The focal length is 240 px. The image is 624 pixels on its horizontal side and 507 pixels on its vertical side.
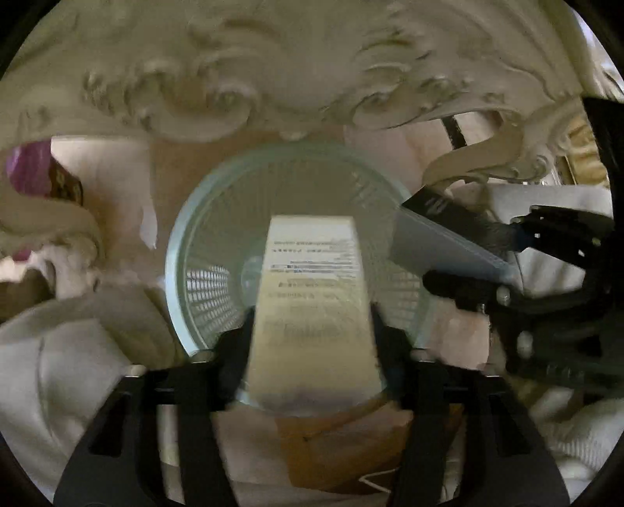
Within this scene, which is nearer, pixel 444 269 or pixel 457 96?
pixel 444 269

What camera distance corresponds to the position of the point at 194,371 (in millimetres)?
65

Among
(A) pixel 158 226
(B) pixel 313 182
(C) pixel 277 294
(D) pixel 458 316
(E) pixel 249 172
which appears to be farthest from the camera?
(D) pixel 458 316

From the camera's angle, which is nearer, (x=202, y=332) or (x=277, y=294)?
(x=277, y=294)

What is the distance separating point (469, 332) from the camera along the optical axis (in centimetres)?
46.1

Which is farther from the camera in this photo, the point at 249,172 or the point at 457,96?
the point at 249,172

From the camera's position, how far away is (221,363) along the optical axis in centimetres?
7.1

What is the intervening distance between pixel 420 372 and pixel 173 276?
17.3 cm

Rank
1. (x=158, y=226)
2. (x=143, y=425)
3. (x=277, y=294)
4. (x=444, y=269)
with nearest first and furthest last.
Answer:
(x=143, y=425)
(x=277, y=294)
(x=444, y=269)
(x=158, y=226)

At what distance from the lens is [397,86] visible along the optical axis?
121 mm

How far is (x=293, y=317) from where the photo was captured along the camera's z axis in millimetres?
80

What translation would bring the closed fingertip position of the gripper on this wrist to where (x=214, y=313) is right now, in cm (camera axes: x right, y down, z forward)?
(-9.1, 2.1, 7.8)

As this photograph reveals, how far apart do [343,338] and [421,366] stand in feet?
0.10

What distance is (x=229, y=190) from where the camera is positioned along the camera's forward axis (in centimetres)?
20.1

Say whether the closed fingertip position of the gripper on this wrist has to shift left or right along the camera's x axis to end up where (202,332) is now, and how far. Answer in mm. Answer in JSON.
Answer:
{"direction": "left", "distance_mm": 90}

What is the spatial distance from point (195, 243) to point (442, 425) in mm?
202

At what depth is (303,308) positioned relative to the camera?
83 millimetres

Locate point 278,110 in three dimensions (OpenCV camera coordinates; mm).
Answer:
(-20, -87, 126)

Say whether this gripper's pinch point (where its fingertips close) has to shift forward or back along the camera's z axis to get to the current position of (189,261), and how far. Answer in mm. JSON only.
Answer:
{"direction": "forward", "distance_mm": 51}

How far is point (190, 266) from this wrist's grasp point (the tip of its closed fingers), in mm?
117

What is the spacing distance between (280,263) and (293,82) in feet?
0.32

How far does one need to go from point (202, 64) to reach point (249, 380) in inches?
5.24

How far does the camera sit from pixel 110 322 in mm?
197

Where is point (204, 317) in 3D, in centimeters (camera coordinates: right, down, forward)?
(-9.3, 5.5, 19.0)

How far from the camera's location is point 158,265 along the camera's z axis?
14.50 inches

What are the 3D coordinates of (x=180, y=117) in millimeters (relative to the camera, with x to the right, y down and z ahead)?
(-79, -82, 112)

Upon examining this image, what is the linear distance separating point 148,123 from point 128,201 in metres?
0.36
